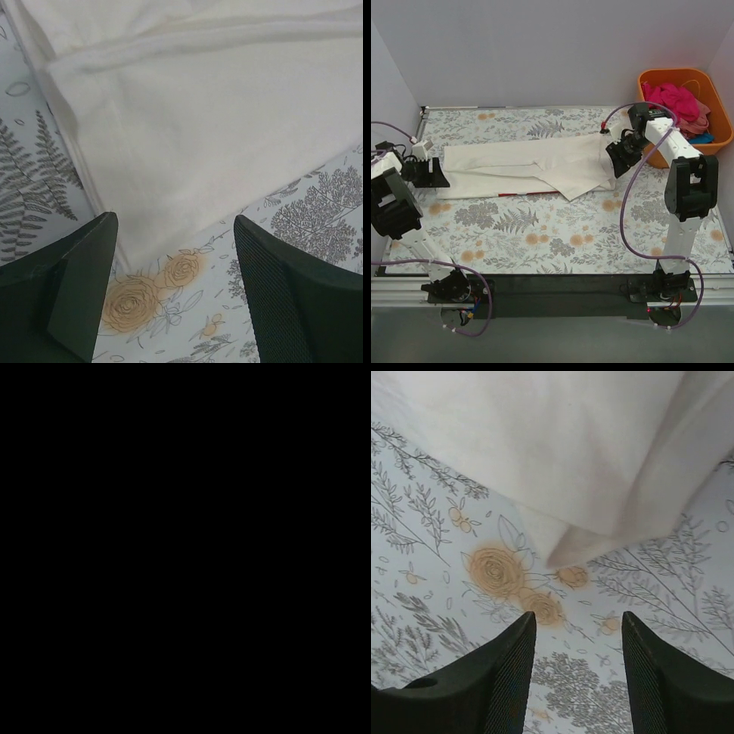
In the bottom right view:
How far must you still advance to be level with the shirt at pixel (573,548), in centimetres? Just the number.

6.7

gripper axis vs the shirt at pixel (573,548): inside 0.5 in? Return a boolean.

false

